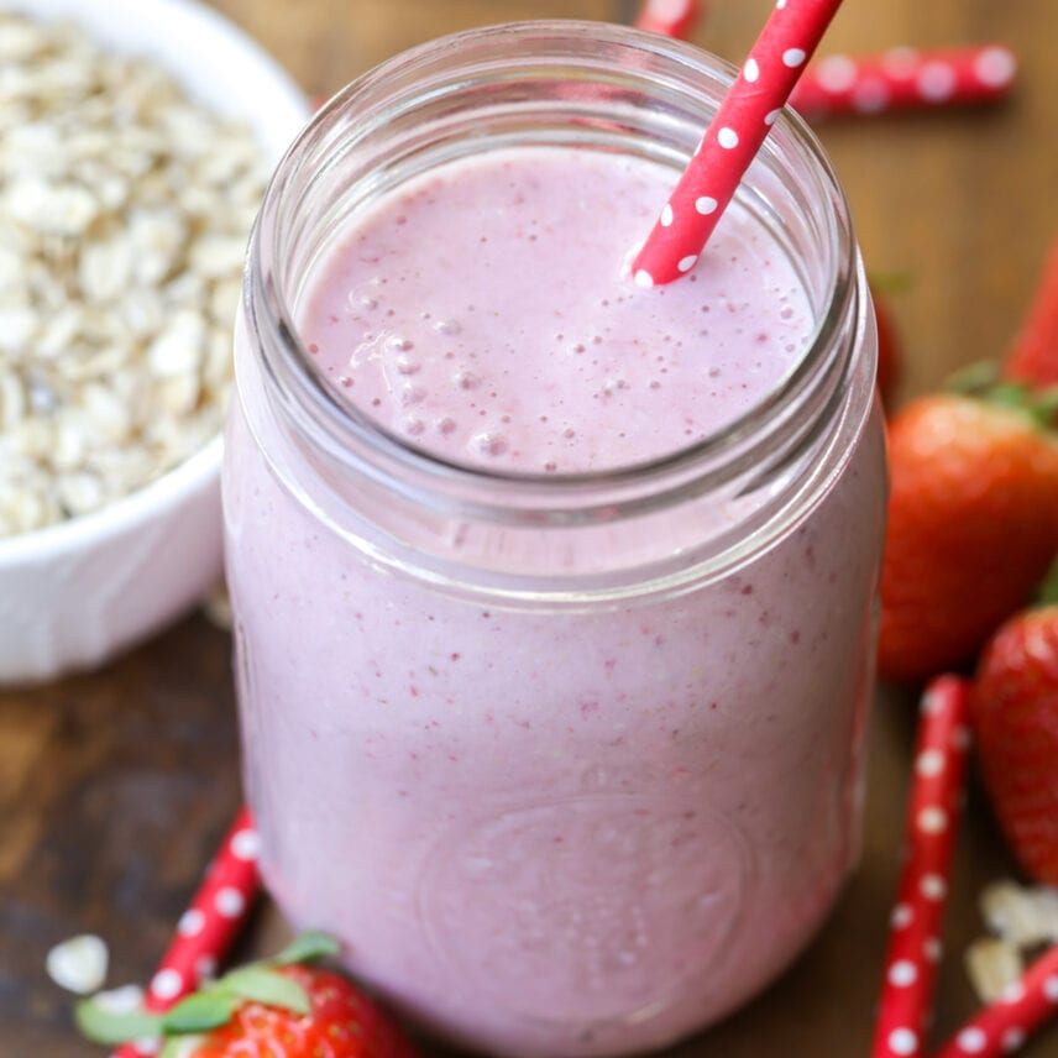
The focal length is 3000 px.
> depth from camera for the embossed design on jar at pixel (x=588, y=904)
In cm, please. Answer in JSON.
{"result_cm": 38.9}
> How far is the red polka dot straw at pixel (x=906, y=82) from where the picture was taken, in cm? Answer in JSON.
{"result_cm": 51.4}
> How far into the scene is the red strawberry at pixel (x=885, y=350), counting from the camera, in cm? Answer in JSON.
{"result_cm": 47.3}
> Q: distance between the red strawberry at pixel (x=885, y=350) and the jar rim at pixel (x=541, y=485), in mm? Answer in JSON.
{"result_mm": 152}
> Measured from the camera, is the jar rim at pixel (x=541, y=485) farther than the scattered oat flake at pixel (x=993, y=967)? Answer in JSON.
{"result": false}
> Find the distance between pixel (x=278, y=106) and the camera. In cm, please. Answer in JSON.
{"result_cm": 47.8}
